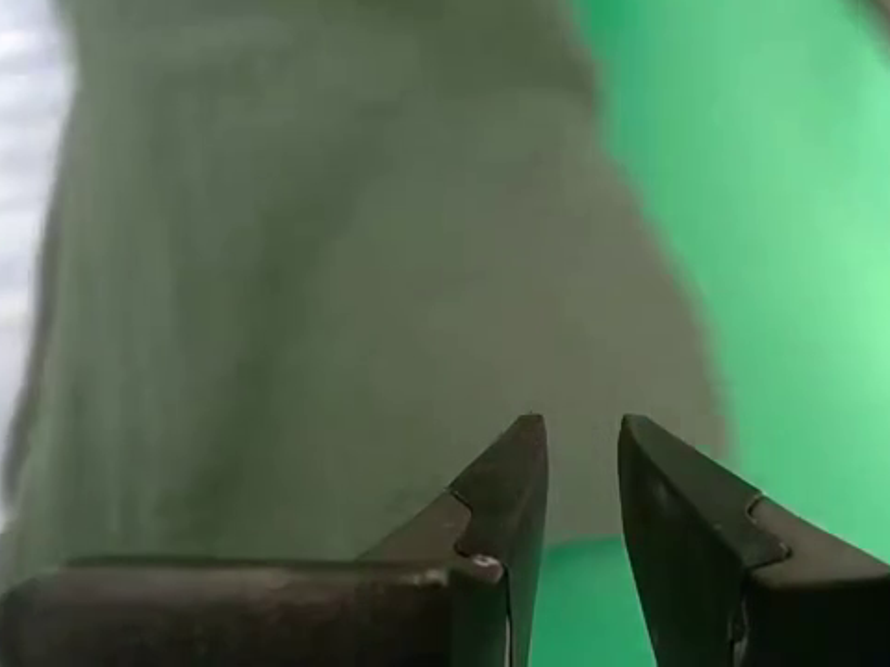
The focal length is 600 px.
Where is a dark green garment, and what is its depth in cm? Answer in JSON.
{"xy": [356, 276], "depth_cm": 19.0}
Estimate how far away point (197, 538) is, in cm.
15.3
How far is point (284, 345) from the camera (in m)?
0.175
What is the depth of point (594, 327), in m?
0.205
